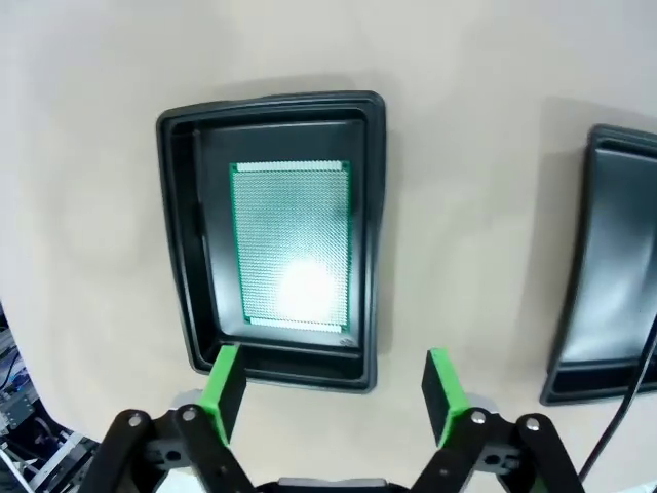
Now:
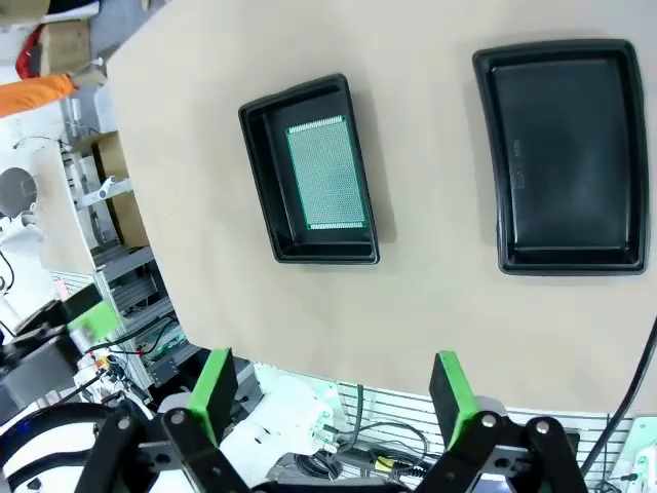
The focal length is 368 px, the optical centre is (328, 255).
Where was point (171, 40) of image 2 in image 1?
out of view
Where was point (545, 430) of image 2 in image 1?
on the gripper
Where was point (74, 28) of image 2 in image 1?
out of view
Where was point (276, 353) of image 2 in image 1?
hidden
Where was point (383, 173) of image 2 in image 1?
[394, 260]
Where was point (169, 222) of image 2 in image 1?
[23, 268]
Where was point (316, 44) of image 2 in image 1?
[321, 32]
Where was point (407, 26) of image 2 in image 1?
[483, 47]
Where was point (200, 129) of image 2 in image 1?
[80, 138]
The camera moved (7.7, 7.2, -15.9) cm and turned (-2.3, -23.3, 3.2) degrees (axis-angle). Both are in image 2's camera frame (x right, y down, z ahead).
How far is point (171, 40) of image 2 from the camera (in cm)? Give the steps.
In image 1: out of view, so can't triangulate
Depth ≈ 43.4 cm
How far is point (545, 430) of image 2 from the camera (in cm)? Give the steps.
In image 1: it moves with the camera, so can't triangulate
Depth ≈ 8.3 cm
